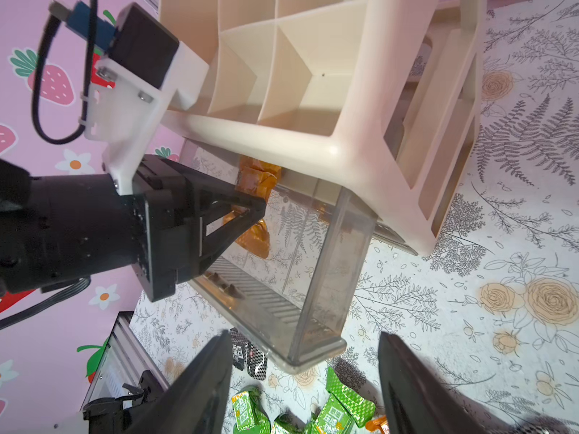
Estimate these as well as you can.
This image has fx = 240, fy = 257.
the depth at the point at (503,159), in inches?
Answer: 10.5 in from the camera.
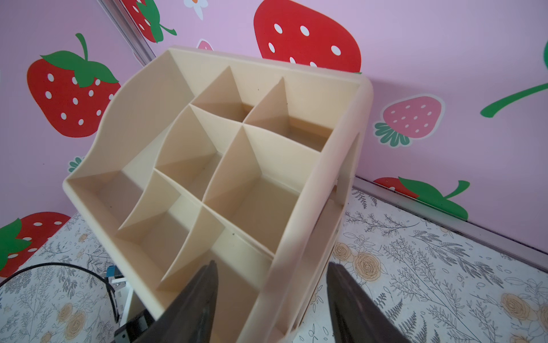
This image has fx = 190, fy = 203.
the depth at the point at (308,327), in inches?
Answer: 11.0 in from the camera.
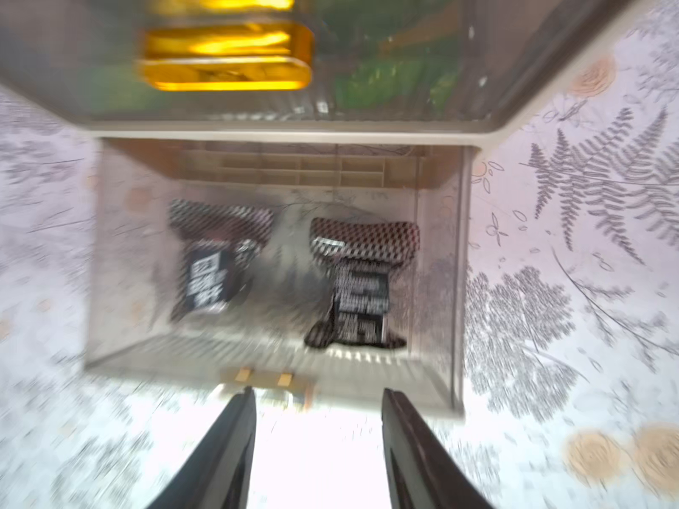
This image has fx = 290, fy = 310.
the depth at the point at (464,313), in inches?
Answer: 7.9 in from the camera.
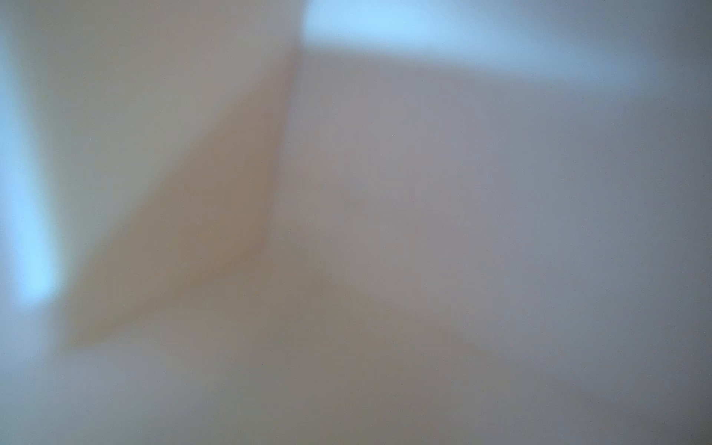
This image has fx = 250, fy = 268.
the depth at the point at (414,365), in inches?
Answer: 2.3 in from the camera.
